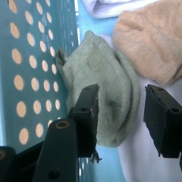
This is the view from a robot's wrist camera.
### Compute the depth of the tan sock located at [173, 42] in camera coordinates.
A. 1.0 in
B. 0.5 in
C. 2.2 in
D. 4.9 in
D.

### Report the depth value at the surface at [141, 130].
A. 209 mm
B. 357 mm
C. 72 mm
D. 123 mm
D.

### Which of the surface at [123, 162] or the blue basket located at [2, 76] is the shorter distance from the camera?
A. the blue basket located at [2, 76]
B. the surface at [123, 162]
A.

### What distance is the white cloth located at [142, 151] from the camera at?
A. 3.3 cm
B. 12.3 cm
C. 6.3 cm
B.

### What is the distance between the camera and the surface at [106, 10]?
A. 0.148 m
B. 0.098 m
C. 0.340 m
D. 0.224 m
A.

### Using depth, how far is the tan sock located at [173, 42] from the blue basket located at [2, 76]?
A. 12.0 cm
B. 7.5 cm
A.

